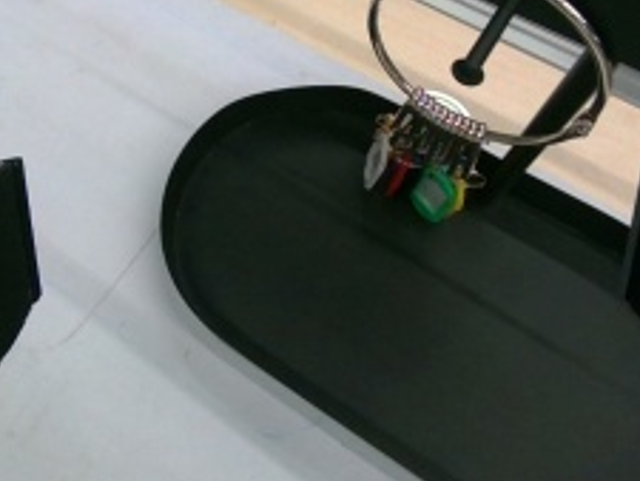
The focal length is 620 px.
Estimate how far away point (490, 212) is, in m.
0.337
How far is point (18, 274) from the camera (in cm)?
8.7
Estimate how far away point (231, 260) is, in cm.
33.6
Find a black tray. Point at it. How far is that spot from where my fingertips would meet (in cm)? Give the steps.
Where the fingertips would meet: at (309, 192), depth ~ 11.2 cm
Black tray: at (450, 331), depth ~ 31.3 cm
Forward = object depth - fingertip depth = 31.3 - 11.2 = 20.1 cm
Right of the fingertips ~ 8.8 cm
Down from the fingertips ~ 8.3 cm
Straight-line distance = sqrt(forward**2 + right**2 + down**2) = sqrt(20.1**2 + 8.8**2 + 8.3**2) = 23.5 cm
